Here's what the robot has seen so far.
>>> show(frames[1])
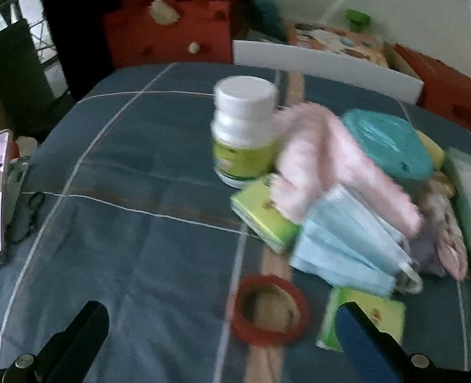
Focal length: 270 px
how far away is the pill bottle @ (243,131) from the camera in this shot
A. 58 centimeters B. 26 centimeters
B
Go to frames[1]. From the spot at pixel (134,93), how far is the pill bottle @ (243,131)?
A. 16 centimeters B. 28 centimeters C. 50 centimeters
B
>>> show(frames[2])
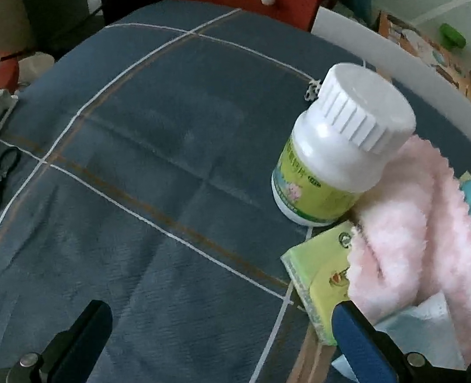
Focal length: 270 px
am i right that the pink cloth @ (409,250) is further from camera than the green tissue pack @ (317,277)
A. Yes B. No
B
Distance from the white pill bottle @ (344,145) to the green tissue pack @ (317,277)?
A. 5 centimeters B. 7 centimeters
B
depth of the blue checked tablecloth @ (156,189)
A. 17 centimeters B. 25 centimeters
A
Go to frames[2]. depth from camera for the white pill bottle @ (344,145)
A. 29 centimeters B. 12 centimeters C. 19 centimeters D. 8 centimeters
B
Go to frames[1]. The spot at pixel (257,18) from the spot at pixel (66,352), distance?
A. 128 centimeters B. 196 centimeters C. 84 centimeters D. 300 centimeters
C
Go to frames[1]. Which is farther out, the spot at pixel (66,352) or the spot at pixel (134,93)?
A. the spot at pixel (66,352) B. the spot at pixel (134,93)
B
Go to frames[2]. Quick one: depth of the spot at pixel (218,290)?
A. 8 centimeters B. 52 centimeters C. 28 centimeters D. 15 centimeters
D
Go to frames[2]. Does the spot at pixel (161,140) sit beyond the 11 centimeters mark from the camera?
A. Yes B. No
A
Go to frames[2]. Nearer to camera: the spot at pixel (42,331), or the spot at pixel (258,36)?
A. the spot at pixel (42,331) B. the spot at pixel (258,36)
A
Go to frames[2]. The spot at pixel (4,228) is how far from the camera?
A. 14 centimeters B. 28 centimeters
A
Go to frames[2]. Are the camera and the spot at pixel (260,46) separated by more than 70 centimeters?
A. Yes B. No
B
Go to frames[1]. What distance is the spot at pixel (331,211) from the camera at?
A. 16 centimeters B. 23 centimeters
B
